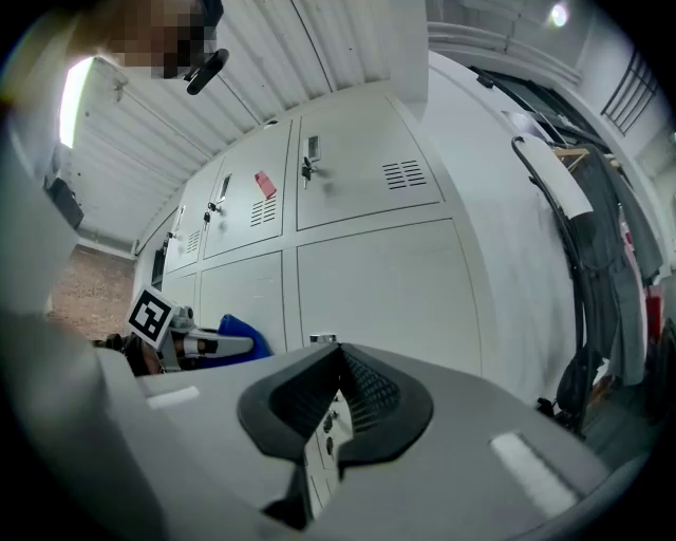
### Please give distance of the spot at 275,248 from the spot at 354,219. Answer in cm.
15.3

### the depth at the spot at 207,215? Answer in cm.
32.7

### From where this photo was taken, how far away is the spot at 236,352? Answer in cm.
20.0

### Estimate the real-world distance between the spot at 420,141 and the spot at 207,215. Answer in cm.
52.3

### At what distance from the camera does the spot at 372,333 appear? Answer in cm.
20.9

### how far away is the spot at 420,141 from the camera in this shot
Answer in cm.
25.6

